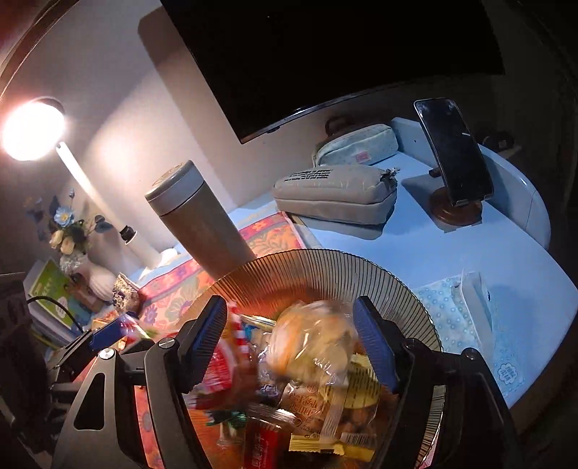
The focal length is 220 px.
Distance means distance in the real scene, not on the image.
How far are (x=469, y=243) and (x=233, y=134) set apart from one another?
48.4 cm

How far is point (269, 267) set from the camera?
258mm

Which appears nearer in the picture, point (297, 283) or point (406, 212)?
point (297, 283)

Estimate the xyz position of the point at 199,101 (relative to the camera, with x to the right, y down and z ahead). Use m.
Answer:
(-0.184, -0.297, 0.376)

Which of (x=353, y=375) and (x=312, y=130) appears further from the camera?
(x=312, y=130)

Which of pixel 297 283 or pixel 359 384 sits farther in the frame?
pixel 297 283

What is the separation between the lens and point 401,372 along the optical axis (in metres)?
0.06

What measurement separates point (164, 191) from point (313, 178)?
0.22 meters

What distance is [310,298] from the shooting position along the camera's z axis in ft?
0.84

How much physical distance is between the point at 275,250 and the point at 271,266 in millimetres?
102

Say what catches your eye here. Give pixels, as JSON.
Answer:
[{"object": "ribbed glass bowl", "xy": [361, 267]}]

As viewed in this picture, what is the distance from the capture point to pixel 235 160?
1.568ft

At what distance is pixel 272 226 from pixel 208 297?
0.20 m

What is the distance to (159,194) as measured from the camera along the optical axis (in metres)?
0.20

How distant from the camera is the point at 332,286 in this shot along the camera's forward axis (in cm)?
23.0

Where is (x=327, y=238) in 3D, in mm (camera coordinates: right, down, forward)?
(65, -4, 348)

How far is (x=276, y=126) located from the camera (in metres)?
0.36

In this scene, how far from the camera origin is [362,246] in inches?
12.07
